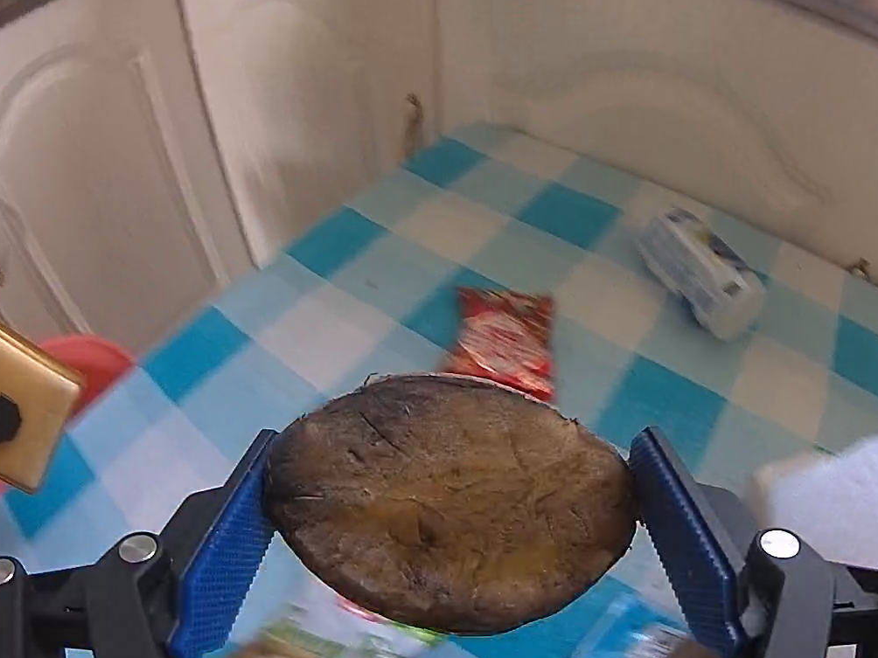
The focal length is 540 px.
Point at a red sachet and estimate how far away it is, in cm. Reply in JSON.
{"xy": [504, 339], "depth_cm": 25.6}
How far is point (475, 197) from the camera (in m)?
0.366
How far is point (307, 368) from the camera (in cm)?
26.2
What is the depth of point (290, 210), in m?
0.721
